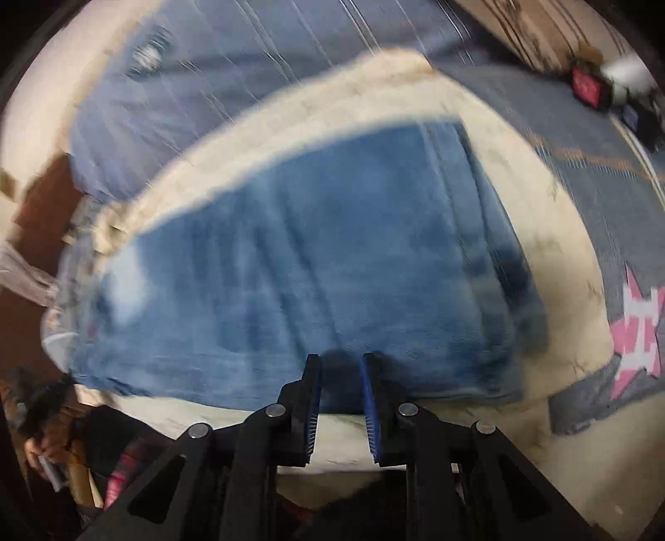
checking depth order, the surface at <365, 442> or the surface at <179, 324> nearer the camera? The nearer to the camera, of the surface at <365, 442> and the surface at <179, 324>, is the surface at <365, 442>.
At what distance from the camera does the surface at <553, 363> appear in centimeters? The estimated depth of the surface at <553, 363> from the camera is 9.9 centimeters.
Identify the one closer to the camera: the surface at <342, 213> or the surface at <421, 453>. Of the two, the surface at <342, 213> and the surface at <421, 453>, the one nearest the camera is the surface at <421, 453>.
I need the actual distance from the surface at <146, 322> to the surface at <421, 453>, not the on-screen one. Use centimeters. The surface at <146, 322> and the surface at <421, 453> sit about 23.5 centimeters from each other.
